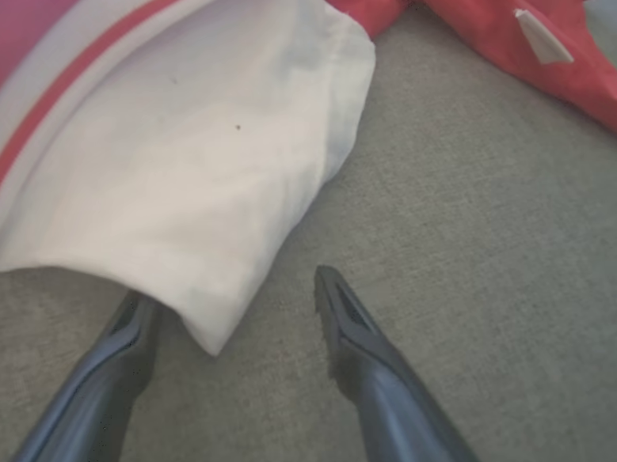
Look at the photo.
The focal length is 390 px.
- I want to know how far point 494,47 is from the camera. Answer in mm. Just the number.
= 188
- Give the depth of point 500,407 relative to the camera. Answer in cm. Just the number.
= 12.6
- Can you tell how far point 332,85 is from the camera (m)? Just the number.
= 0.131
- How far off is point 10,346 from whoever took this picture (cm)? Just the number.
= 8.3
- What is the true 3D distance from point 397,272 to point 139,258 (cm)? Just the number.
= 8.1
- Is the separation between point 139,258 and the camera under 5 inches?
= yes
